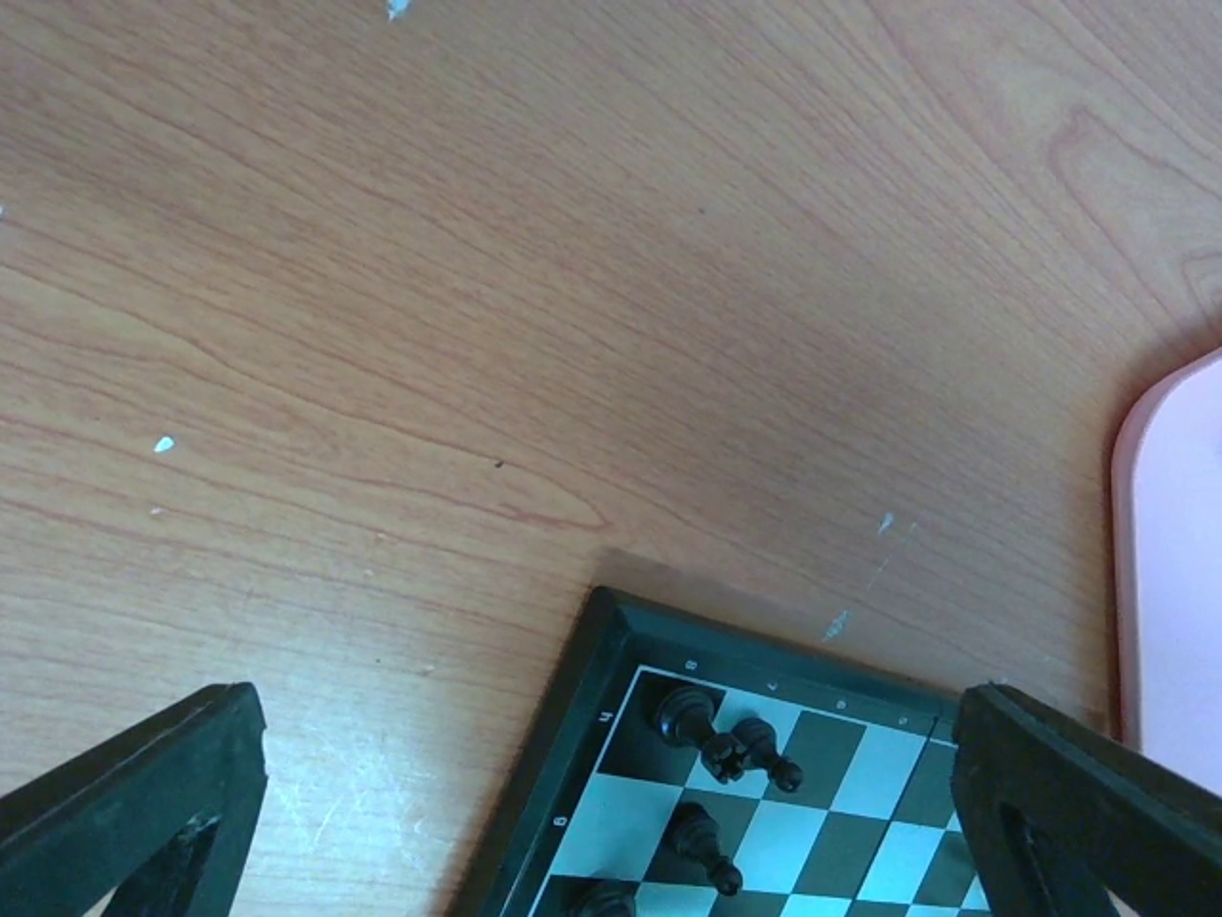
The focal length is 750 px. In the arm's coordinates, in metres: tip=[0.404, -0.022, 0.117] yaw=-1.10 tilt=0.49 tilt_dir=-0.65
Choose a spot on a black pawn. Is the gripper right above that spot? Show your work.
Black pawn: at (694, 830)
Going straight down, the gripper lands at: (430, 517)
Error right in the picture ≈ 0.067 m
Error up in the picture ≈ -0.100 m
Picture right, in the arm's axes = (cos(yaw), sin(yaw)) = (cos(-1.10), sin(-1.10)) = (0.454, -0.891)
Picture up, in the arm's axes = (-sin(yaw), cos(yaw)) = (0.891, 0.454)
Move = error right × picture right + error up × picture up = 0.067 × (0.454, -0.891) + (-0.100) × (0.891, 0.454) = (-0.059, -0.105) m
New position = tip + move = (0.404, -0.022) + (-0.059, -0.105) = (0.345, -0.127) m
Length of the move = √((-0.059)² + (-0.105)²) = 0.120 m
Lined up (within 0.02 m)? 0.120 ≥ 0.02, so no
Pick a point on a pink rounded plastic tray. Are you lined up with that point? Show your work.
Pink rounded plastic tray: at (1169, 447)
Going straight down, the gripper lands at: (430, 517)
Error right in the picture ≈ 0.302 m
Error up in the picture ≈ -0.009 m (as if seen from straight overhead; perspective puts the point's pixel above the landing spot)
Picture right, in the arm's axes = (cos(yaw), sin(yaw)) = (cos(-1.10), sin(-1.10)) = (0.454, -0.891)
Picture up, in the arm's axes = (-sin(yaw), cos(yaw)) = (0.891, 0.454)
Move = error right × picture right + error up × picture up = 0.302 × (0.454, -0.891) + (-0.009) × (0.891, 0.454) = (0.129, -0.273) m
New position = tip + move = (0.404, -0.022) + (0.129, -0.273) = (0.533, -0.295) m
Length of the move = √(0.129² + (-0.273)²) = 0.302 m
Lined up (within 0.02 m)? 0.302 ≥ 0.02, so no
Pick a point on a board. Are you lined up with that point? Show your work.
Board: at (867, 841)
Going straight down, the gripper lands at: (430, 517)
Error right in the picture ≈ 0.141 m
Error up in the picture ≈ -0.135 m
Picture right, in the arm's axes = (cos(yaw), sin(yaw)) = (cos(-1.10), sin(-1.10)) = (0.454, -0.891)
Picture up, in the arm's axes = (-sin(yaw), cos(yaw)) = (0.891, 0.454)
Move = error right × picture right + error up × picture up = 0.141 × (0.454, -0.891) + (-0.135) × (0.891, 0.454) = (-0.056, -0.187) m
New position = tip + move = (0.404, -0.022) + (-0.056, -0.187) = (0.348, -0.209) m
Length of the move = √((-0.056)² + (-0.187)²) = 0.195 m
Lined up (within 0.02 m)? 0.195 ≥ 0.02, so no
